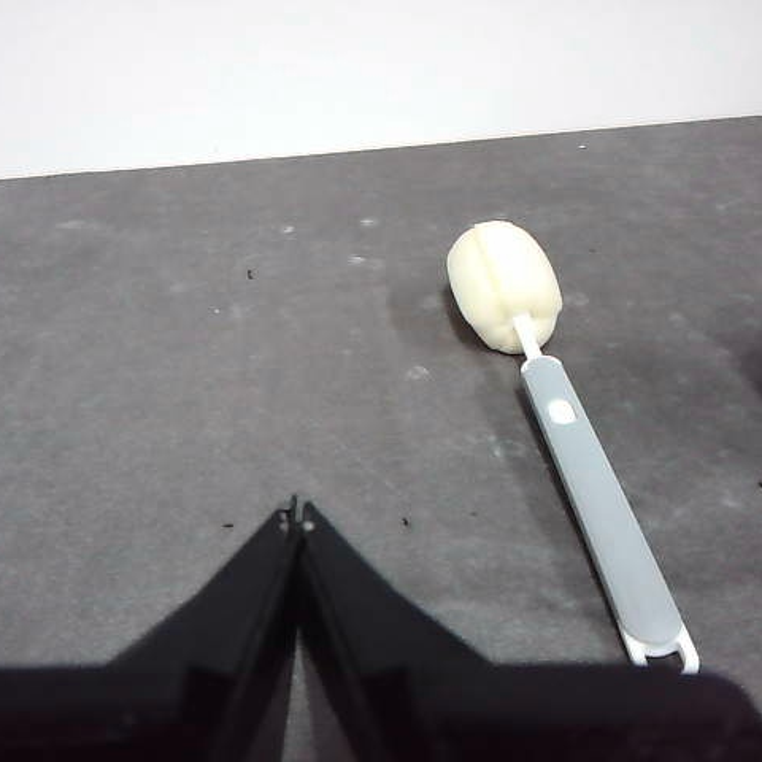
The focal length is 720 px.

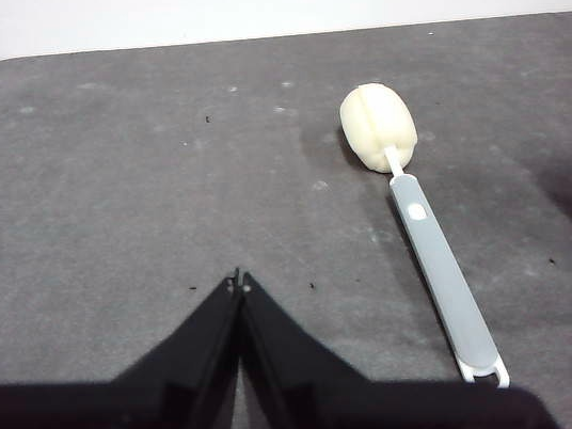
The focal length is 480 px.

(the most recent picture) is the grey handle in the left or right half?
right
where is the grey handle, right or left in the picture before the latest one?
right
